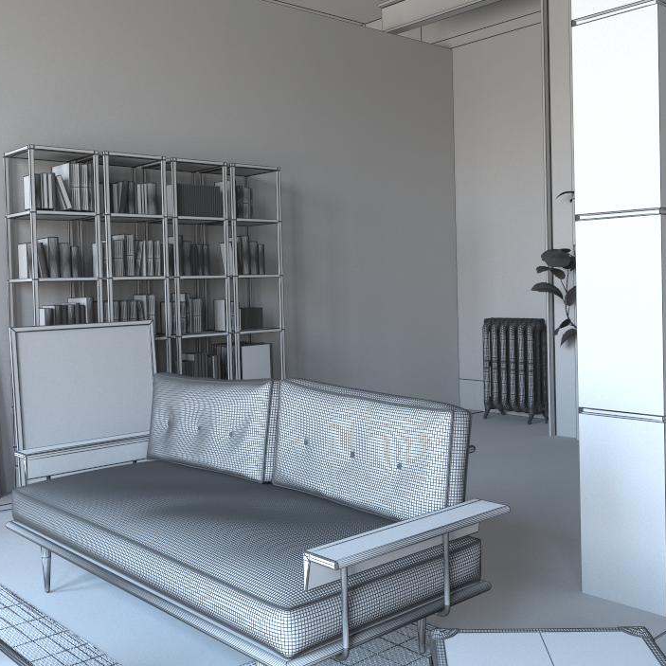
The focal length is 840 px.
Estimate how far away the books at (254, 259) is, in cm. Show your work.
Edge pixels: (253, 240), (254, 274)
Actual size ≈ 26.5 cm
Size in pixels = sqrt((254 - 253)^2 + (274 - 240)^2) = 34 px
Distance from the camera = focal length * actual size / size in pixels = 840 * 26.5 / 34 = 654.7 cm
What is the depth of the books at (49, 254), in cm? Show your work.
Edge pixels: (48, 237), (49, 277)
Actual size ≈ 26.6 cm
Size in pixels = sqrt((49 - 48)^2 + (277 - 237)^2) = 40 px
Distance from the camera = focal length * actual size / size in pixels = 840 * 26.6 / 40 = 558.6 cm
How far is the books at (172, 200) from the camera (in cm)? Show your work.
Edge pixels: (169, 183), (171, 216)
Actual size ≈ 23.5 cm
Size in pixels = sqrt((171 - 169)^2 + (216 - 183)^2) = 33 px
Distance from the camera = focal length * actual size / size in pixels = 840 * 23.5 / 33 = 598.2 cm
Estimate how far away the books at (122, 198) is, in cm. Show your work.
Edge pixels: (121, 181), (121, 213)
Actual size ≈ 22.2 cm
Size in pixels = 213 - 181 = 32 px
Distance from the camera = focal length * actual size / size in pixels = 840 * 22.2 / 32 = 582.8 cm
